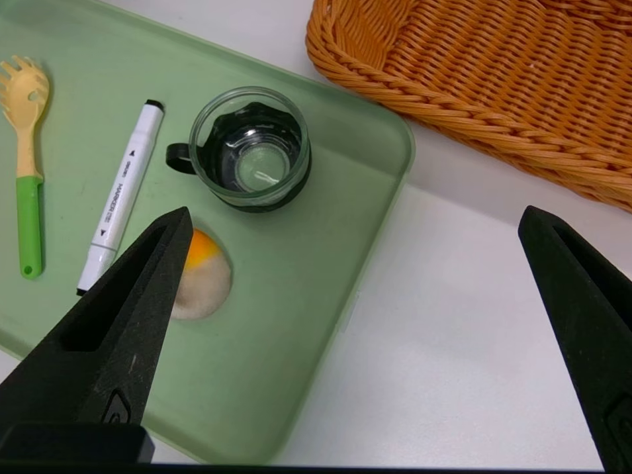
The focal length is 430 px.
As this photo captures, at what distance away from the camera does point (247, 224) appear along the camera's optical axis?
31.2 cm

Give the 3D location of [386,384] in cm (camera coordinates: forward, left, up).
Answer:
(28.1, -4.7, -9.7)

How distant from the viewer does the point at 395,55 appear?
0.321m

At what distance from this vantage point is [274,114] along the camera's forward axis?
0.293m

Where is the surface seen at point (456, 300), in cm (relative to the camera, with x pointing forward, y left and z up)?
(29.1, -9.5, -4.3)

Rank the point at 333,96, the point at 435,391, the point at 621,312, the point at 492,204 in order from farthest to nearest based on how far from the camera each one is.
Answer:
1. the point at 333,96
2. the point at 492,204
3. the point at 435,391
4. the point at 621,312

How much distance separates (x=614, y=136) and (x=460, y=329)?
17.1cm

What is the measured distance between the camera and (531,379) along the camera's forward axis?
0.905 ft

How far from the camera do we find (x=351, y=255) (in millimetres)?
301

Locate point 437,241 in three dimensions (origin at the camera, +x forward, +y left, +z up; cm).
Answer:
(30.1, -8.5, -0.3)

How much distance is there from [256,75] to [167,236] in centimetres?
27.0

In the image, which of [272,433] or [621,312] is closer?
[621,312]

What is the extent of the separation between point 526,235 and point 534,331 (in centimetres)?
20.0

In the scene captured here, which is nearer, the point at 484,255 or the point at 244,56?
the point at 484,255

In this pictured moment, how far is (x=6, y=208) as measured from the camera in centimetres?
32.9

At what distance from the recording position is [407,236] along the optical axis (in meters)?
0.303

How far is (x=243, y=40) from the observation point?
35.0 cm

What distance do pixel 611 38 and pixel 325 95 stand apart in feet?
0.700

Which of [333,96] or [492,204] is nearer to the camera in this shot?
[492,204]

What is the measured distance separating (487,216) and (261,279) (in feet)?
0.541

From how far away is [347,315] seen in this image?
0.961 ft

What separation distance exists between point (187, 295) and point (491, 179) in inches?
8.83

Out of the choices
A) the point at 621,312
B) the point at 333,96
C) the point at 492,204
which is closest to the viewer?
the point at 621,312
